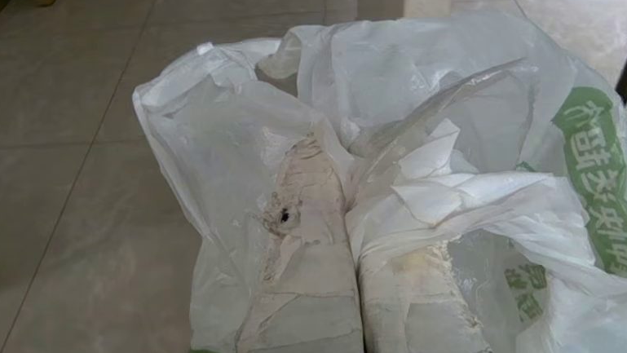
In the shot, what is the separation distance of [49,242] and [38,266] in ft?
0.205

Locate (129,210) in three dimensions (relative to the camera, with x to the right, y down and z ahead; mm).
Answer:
(-398, 74, 1120)

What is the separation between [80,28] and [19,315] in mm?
1142

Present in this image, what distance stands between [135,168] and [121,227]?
7.08 inches

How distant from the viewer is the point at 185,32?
5.545 feet

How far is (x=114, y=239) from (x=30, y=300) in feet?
0.620

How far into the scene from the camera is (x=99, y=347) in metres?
0.887

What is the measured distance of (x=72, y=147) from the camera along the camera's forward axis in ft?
4.230

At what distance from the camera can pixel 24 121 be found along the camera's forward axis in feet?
4.543

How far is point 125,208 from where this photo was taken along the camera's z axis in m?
1.125

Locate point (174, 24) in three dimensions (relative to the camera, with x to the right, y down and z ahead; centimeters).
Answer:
(-46.1, -50.1, 173.3)

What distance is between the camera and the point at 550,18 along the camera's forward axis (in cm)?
162.7

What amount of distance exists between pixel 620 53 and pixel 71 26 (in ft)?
5.626

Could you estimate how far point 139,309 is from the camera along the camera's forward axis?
938 mm

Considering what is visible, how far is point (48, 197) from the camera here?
116.5cm

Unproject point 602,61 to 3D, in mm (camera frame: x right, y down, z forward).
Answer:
(785, -312, 1456)

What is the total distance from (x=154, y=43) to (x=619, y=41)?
4.534 feet

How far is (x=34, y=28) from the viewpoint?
178.6 centimetres
